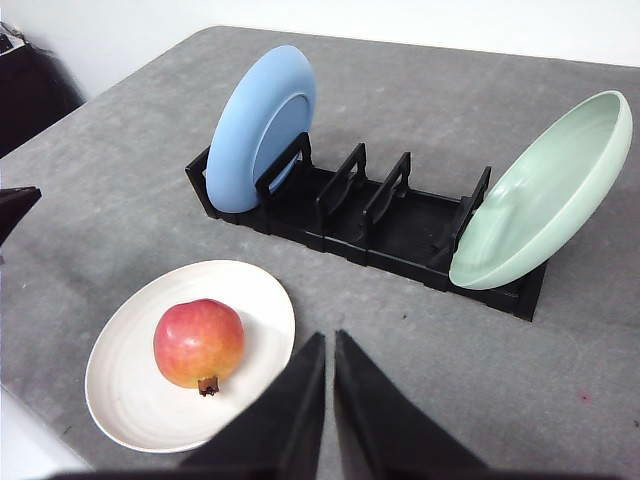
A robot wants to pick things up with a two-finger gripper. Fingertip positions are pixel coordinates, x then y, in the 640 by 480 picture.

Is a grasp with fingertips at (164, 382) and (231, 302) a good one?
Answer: Yes

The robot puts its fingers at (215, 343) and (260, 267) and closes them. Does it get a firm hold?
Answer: No

